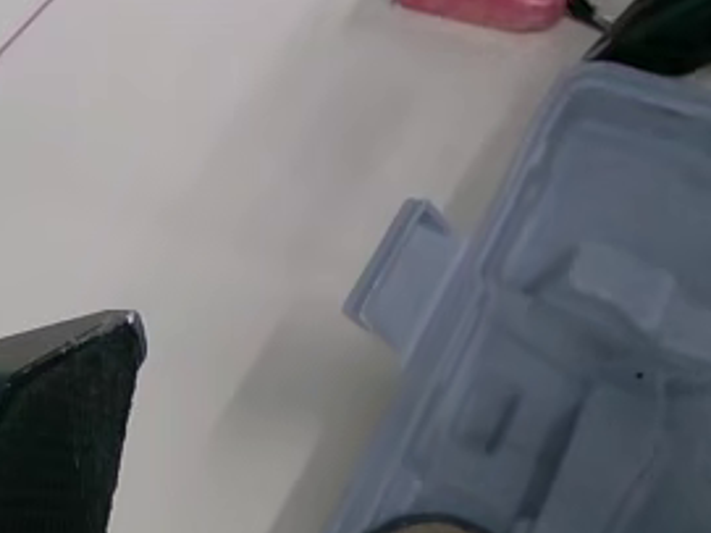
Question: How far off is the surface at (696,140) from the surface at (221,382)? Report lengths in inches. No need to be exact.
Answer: Roughly 6 in

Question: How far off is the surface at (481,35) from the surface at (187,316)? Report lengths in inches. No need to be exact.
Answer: Roughly 6 in

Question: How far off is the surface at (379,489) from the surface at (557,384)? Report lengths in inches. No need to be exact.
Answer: Roughly 2 in

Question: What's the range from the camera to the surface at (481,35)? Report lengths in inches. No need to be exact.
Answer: Roughly 14 in

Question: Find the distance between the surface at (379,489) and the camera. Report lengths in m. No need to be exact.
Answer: Roughly 0.24 m

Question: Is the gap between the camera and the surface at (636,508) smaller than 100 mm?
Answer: No

